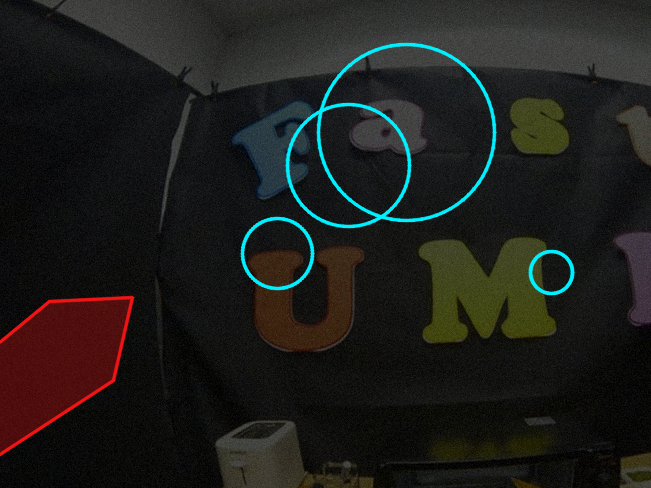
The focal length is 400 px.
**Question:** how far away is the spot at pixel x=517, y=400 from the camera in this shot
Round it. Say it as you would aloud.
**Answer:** Twenty-nine inches.

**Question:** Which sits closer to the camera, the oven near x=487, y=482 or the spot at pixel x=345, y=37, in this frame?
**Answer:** The oven near x=487, y=482.

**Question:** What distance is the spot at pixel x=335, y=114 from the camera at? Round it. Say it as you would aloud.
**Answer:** Forty-four inches.

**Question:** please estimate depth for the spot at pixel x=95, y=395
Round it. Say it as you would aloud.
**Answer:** Twenty-eight inches.

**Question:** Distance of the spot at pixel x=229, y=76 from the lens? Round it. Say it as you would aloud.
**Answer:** Fifty-four inches.

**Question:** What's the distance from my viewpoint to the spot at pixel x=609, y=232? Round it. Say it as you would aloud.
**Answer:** Thirty-two inches.

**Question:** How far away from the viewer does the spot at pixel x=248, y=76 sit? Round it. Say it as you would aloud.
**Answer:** Fifty-three inches.

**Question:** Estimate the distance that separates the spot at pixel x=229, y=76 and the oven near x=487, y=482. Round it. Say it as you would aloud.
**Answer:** Sixty-four inches.

